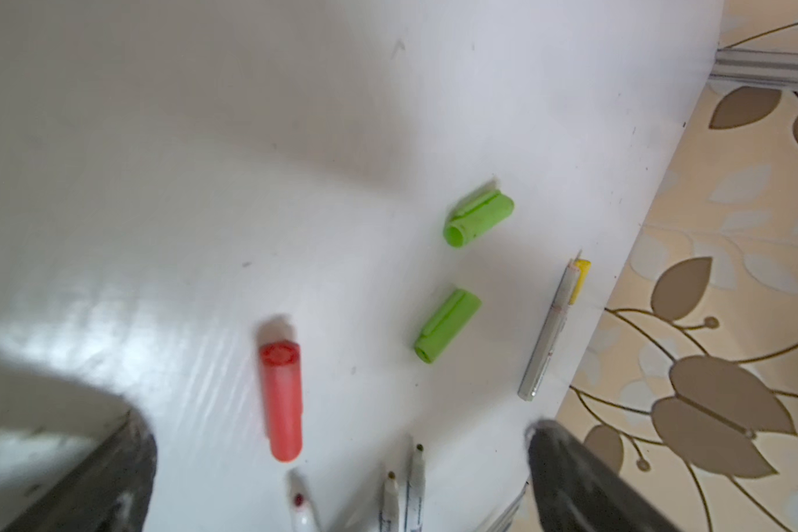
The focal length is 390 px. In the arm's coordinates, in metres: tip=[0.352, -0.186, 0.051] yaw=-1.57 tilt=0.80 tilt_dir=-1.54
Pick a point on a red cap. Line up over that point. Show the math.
Red cap: pixel (280, 356)
Spot straight below the gripper: (278, 379)
Offset right in the image ≈ 0.003 m
Offset up in the image ≈ 0.005 m
Image right, in the arm's axes = (cos(yaw), sin(yaw)) = (cos(-1.57), sin(-1.57)) = (0.001, -1.000)
Image up, in the arm's axes = (-sin(yaw), cos(yaw)) = (1.000, 0.001)
Move = offset right × image right + offset up × image up = 0.003 × (0.001, -1.000) + 0.005 × (1.000, 0.001) = (0.005, -0.003) m
Goal = tip + move = (0.352, -0.186) + (0.005, -0.003) = (0.357, -0.189) m
Distance to move = √(0.005² + (-0.003)²) = 0.006 m
Lined up already (within 0.02 m)? 0.006 < 0.02, so yes
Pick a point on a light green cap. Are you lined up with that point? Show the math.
Light green cap: pixel (446, 322)
Spot straight below the gripper: (278, 379)
Offset right in the image ≈ 0.094 m
Offset up in the image ≈ -0.033 m (measured in the arm's xy plane; from this camera angle, the point appears above the landing spot)
Image right, in the arm's axes = (cos(yaw), sin(yaw)) = (cos(-1.57), sin(-1.57)) = (0.001, -1.000)
Image up, in the arm's axes = (-sin(yaw), cos(yaw)) = (1.000, 0.001)
Move = offset right × image right + offset up × image up = 0.094 × (0.001, -1.000) + (-0.033) × (1.000, 0.001) = (-0.033, -0.094) m
Goal = tip + move = (0.352, -0.186) + (-0.033, -0.094) = (0.319, -0.280) m
Distance to move = √((-0.033)² + (-0.094)²) = 0.100 m
Lined up (within 0.02 m)? 0.100 ≥ 0.02, so no
